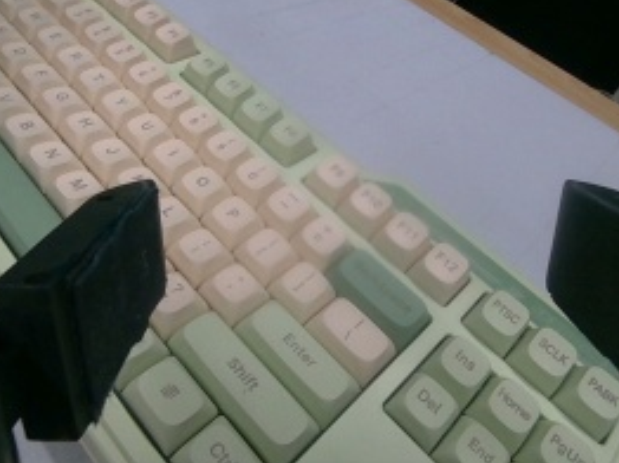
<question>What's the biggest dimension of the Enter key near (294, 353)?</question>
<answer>Looks like 3.9 cm.</answer>
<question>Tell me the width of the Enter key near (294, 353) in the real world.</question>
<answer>My estimate is 1.6 cm.</answer>
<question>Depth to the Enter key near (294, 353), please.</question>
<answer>It's about 15.9 cm away.</answer>
